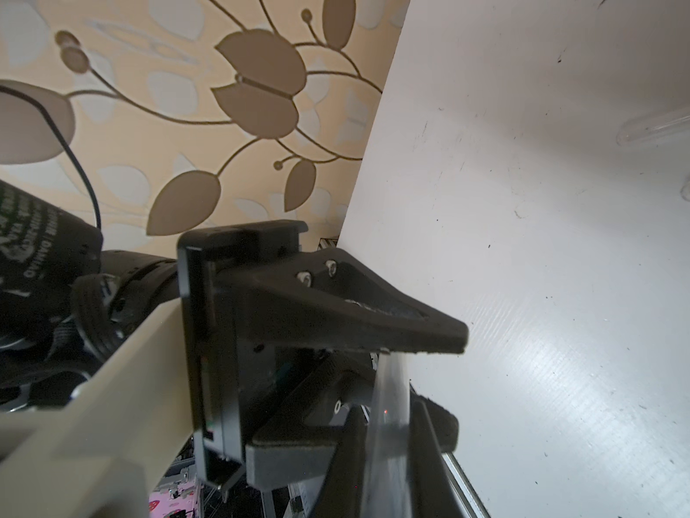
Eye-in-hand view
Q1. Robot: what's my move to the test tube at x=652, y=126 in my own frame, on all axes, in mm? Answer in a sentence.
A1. My fingers reach the test tube at x=652, y=126 once I move 192 millimetres right, 72 millimetres up and 163 millimetres forward.

